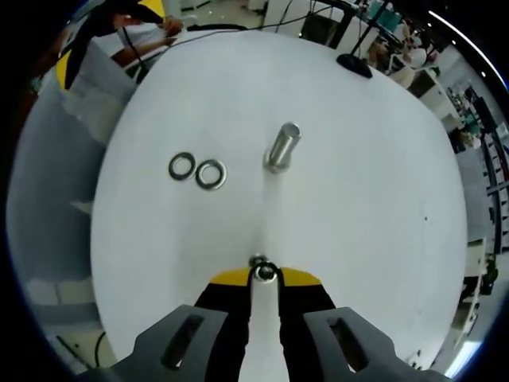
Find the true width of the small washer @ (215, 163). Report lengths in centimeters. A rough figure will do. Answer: 3 cm.
